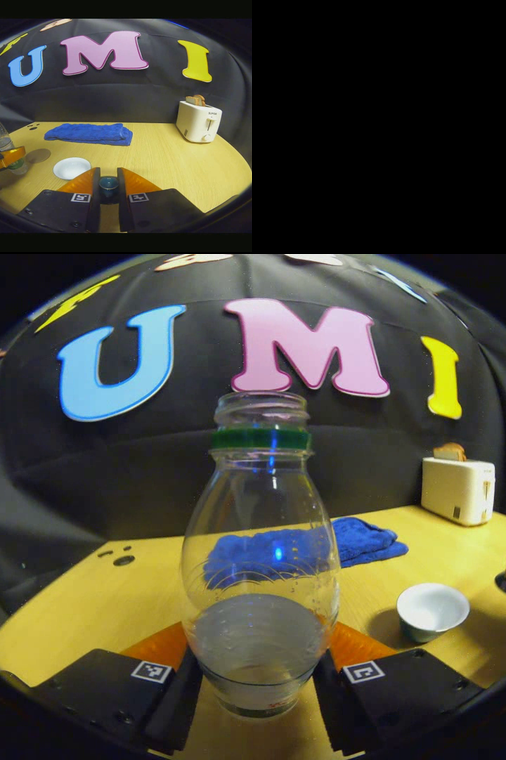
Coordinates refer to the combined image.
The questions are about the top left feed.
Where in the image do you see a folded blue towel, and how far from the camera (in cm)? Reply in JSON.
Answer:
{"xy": [90, 133], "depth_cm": 42.2}

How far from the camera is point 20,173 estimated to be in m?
0.175

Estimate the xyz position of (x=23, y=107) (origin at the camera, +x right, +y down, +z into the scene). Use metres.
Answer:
(-0.649, -0.142, 0.484)

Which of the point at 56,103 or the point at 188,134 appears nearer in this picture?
the point at 188,134

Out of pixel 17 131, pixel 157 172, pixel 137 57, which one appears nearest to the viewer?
pixel 157 172

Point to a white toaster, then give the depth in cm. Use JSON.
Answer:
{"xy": [198, 120], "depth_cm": 33.3}

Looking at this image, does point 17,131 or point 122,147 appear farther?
point 17,131

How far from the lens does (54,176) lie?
213 millimetres

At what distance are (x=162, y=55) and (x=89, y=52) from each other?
0.309 m

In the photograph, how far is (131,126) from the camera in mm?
531

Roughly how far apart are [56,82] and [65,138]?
1.028 ft

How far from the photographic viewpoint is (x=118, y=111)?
1.747 ft

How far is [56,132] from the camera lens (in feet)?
1.349

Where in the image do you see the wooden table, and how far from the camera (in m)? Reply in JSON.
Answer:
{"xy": [181, 167], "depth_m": 0.262}

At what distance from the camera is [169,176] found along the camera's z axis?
23.6 centimetres

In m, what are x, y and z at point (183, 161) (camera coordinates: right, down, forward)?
(0.175, 0.114, 0.288)

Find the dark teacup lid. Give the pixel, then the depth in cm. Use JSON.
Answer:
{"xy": [109, 185], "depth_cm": 10.0}

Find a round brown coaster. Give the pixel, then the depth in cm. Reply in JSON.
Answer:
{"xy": [38, 155], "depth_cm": 28.3}

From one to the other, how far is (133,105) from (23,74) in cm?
65.3

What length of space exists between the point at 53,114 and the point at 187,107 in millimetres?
680

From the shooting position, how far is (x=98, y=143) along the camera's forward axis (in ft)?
1.281

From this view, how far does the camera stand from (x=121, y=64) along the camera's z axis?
39.7 cm
